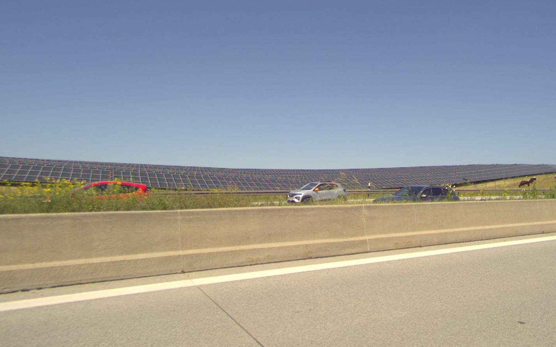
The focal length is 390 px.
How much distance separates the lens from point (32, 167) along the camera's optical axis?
47.2 metres

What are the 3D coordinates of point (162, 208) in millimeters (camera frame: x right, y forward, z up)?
(-1767, 6032, -514)

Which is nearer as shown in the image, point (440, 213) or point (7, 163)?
point (440, 213)

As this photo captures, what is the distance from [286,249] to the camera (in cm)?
668

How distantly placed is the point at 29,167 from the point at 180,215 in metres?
49.6

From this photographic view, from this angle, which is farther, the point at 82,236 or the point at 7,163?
the point at 7,163

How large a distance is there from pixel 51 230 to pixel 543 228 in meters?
11.9

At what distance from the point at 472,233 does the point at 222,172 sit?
2313 inches

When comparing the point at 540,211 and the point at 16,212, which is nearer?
the point at 16,212

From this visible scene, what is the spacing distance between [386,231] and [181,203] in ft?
13.6

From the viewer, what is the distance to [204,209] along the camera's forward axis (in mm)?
6115

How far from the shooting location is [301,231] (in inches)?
273

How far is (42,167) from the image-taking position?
47.8 metres

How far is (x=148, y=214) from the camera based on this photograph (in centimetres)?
577

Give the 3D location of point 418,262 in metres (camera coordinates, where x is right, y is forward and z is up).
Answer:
(2.37, 6.40, -1.44)

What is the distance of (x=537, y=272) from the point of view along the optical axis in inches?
231

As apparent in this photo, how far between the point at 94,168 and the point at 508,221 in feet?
167

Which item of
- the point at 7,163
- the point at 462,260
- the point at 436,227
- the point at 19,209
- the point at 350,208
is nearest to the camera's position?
the point at 19,209

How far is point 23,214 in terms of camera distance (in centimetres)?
503

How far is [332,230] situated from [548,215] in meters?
7.77

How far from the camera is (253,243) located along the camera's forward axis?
6.43m

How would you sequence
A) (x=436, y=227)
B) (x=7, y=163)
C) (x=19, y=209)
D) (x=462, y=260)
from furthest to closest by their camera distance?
(x=7, y=163)
(x=436, y=227)
(x=462, y=260)
(x=19, y=209)

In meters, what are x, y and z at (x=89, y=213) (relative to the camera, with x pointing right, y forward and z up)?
(-2.58, 5.41, -0.53)
